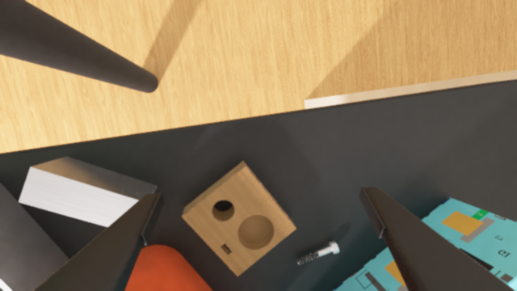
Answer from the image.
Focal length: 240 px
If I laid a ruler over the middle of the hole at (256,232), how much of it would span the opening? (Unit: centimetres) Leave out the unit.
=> 3.2
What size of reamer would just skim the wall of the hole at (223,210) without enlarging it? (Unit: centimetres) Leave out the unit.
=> 1.9
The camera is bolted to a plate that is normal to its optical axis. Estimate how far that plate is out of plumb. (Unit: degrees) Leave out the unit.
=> 78
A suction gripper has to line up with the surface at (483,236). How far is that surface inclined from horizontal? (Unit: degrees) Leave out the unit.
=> 90
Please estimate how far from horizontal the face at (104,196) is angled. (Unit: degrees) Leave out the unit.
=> 0
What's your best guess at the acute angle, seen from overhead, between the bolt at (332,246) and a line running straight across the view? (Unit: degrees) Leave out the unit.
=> 18
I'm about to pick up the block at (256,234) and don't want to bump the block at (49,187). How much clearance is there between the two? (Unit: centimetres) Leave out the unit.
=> 2.9
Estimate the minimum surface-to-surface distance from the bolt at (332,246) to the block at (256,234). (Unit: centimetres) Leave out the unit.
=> 3.5
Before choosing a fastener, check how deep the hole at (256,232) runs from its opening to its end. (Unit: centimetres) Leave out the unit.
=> 1.3
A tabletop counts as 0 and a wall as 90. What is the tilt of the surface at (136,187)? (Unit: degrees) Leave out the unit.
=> 90
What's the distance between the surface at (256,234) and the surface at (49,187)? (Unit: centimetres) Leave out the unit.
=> 15.9
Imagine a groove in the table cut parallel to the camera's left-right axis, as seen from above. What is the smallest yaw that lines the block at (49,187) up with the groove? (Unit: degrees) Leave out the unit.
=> 22
